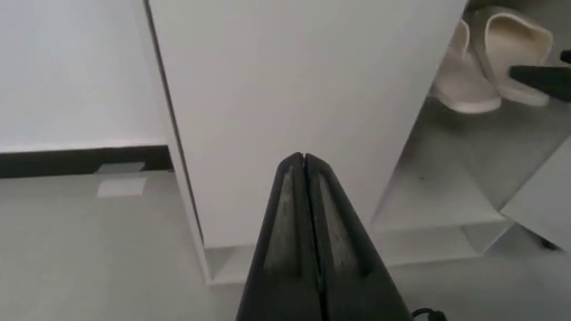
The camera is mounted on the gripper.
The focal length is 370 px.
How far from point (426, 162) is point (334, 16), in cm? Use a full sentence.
The distance of point (334, 16) from point (426, 162) is about 36.0 cm.

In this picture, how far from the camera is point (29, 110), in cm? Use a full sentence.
From where the picture was taken, point (29, 110) is about 55.8 cm away.

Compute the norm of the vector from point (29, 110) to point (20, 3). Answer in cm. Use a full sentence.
Point (29, 110) and point (20, 3) sit about 17.2 cm from each other.

